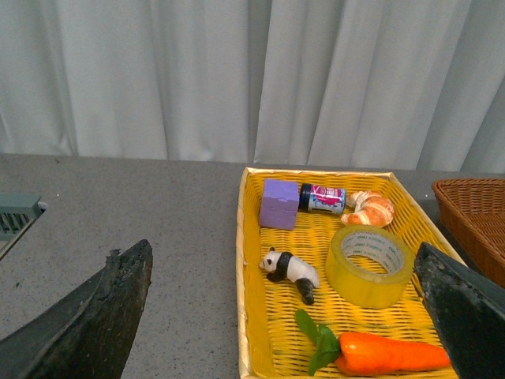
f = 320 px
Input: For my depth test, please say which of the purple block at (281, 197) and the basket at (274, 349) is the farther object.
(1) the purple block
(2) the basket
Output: 1
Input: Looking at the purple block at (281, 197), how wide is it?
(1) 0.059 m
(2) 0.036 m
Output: 1
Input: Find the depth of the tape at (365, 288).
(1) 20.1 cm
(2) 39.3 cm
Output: 2
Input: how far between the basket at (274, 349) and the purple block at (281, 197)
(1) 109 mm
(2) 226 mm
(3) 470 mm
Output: 2
